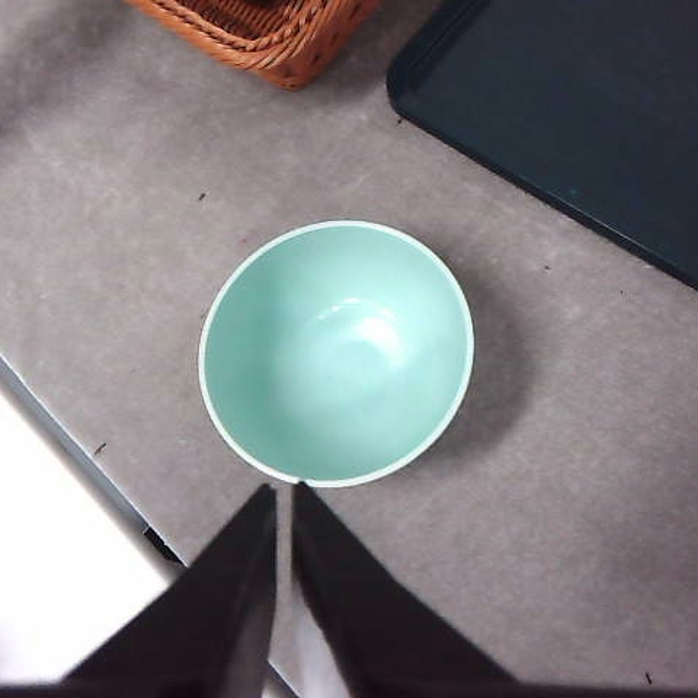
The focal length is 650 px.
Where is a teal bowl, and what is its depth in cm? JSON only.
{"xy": [335, 355], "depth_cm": 33.5}
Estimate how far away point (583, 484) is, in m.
0.286
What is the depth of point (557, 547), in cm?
28.2
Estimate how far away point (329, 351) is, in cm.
33.6
